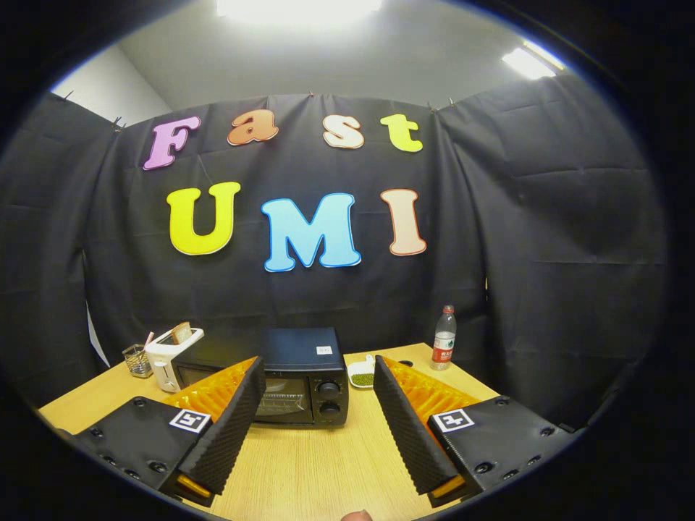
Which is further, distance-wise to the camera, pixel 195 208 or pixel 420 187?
pixel 420 187

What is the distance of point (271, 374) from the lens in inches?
12.53

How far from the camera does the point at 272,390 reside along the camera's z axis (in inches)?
12.74

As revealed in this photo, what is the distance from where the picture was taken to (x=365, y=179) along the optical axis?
3.062 ft

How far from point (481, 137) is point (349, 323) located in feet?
4.012

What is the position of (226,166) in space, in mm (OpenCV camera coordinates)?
(-490, -454, 801)

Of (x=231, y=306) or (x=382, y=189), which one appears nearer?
(x=231, y=306)

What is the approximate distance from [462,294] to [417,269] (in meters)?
0.257

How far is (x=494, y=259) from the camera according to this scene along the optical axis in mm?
855

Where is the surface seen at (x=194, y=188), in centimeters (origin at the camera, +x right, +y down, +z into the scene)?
(-61.7, -34.7, 76.1)

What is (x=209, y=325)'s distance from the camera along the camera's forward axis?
0.747 metres

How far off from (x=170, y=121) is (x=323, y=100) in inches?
33.35

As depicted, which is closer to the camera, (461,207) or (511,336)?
(511,336)

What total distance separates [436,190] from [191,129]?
48.95 inches

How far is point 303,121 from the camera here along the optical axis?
895 mm

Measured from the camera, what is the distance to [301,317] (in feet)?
2.736

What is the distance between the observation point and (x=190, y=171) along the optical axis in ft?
2.487

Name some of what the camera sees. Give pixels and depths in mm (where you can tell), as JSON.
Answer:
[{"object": "plastic water bottle", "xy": [445, 339]}, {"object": "wooden table", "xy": [305, 462]}, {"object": "small wire basket", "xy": [137, 360]}, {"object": "black toaster oven", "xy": [297, 376], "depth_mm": 328}, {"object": "white toaster", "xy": [170, 355]}]
